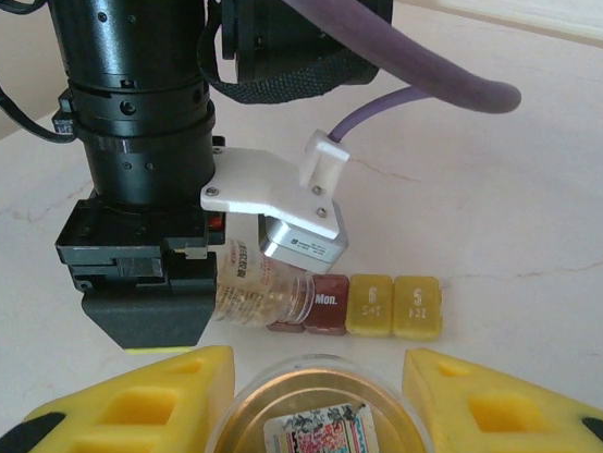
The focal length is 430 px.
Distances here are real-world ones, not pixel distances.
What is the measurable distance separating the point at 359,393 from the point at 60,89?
72.0 cm

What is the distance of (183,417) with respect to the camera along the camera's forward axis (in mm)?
66

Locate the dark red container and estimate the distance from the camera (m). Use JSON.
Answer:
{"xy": [325, 303], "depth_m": 0.283}

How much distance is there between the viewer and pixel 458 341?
0.273m

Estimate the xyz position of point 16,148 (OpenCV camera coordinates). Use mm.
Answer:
(-356, -98, 539)

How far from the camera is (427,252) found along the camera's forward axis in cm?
32.2

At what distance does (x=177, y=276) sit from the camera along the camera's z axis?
0.189 m

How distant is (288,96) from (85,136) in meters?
0.082

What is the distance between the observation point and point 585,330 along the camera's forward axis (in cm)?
26.1

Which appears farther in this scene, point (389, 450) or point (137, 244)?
point (137, 244)

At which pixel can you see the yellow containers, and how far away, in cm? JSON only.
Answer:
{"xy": [393, 305], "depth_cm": 27.2}

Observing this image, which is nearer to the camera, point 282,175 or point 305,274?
point 282,175

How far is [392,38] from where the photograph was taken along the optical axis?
0.087m

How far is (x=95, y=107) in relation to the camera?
159 millimetres

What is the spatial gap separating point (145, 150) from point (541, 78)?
42.4cm

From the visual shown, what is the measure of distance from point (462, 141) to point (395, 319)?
0.210 metres

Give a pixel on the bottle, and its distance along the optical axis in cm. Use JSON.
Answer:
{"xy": [257, 286], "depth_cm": 25.2}

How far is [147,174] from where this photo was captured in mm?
176

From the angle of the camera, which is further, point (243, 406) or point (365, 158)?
point (365, 158)

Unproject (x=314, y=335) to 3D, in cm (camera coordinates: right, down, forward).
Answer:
(0.9, 7.5, 29.4)
